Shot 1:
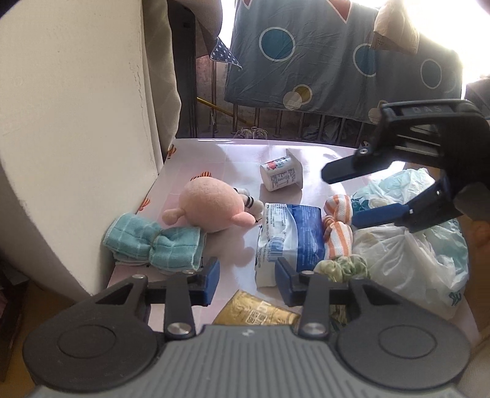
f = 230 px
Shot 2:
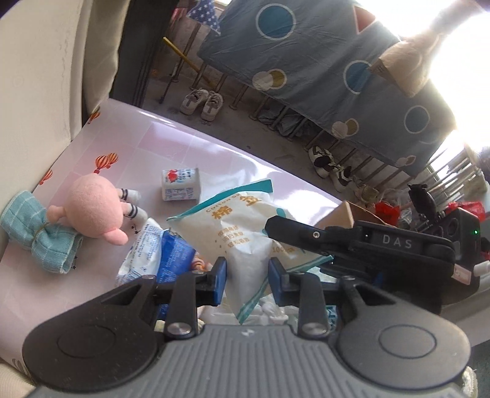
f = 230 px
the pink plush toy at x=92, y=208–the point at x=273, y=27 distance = 123.4 centimetres.
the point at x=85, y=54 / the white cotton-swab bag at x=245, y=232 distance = 40.6 centimetres.
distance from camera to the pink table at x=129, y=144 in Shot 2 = 39.2 centimetres.
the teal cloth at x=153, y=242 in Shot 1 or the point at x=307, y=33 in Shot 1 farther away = The point at x=307, y=33 in Shot 1.
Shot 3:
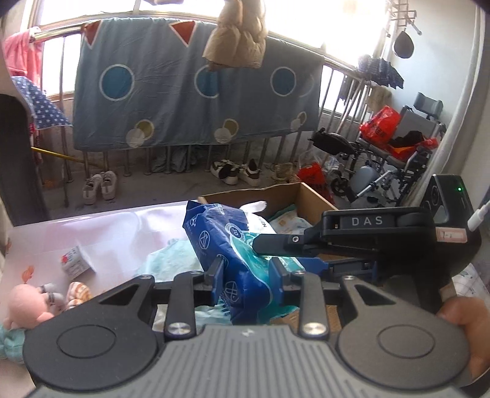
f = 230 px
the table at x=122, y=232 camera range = 48.8 centimetres.
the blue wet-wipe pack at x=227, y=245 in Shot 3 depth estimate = 14.5 centimetres.
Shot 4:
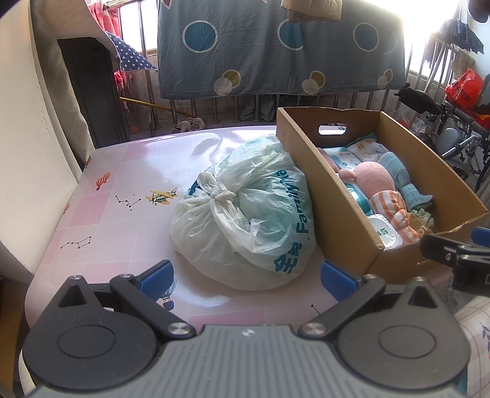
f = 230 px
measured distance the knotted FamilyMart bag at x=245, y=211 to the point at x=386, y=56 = 168.8 centimetres.
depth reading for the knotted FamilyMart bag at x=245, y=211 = 31.4 centimetres.
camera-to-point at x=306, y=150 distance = 34.2 centimetres.
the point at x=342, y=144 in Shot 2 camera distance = 149.4 centimetres.
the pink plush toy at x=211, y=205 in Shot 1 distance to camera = 29.9 centimetres.
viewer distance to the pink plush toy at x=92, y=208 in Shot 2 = 24.1 centimetres.
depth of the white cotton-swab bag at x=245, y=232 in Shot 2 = 15.9 centimetres.
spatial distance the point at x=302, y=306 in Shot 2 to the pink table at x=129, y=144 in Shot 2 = 43.4 centimetres.
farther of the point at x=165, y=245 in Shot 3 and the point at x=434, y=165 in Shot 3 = The point at x=434, y=165 in Shot 3.
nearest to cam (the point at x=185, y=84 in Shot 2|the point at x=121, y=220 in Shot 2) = The point at x=121, y=220 in Shot 2.
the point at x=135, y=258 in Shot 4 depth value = 34.8 centimetres.
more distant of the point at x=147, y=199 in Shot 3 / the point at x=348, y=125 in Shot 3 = The point at x=348, y=125 in Shot 3.
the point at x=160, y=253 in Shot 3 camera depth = 35.6 centimetres.
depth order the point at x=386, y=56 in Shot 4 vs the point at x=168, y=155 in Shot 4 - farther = The point at x=386, y=56 in Shot 4.
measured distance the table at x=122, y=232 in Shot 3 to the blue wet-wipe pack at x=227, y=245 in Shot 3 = 44.6 centimetres.
